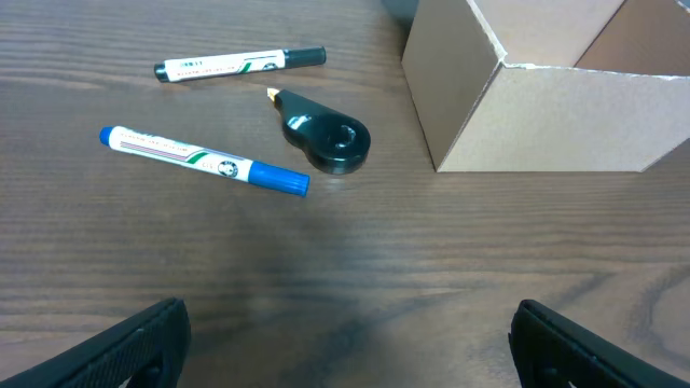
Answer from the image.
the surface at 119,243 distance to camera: 0.203 m
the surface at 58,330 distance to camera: 0.175 m
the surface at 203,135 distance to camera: 0.254 m
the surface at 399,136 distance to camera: 0.283 m
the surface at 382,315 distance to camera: 0.202 m
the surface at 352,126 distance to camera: 0.254 m
